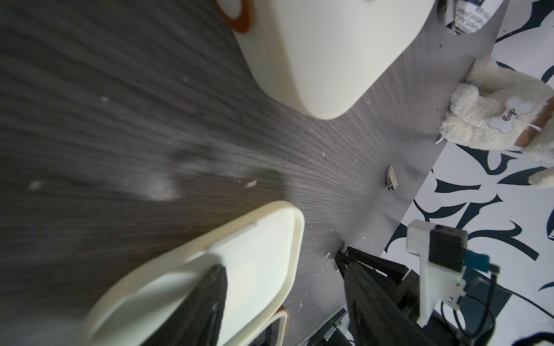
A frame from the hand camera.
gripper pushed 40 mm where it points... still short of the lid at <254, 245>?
no
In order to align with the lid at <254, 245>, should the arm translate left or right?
left
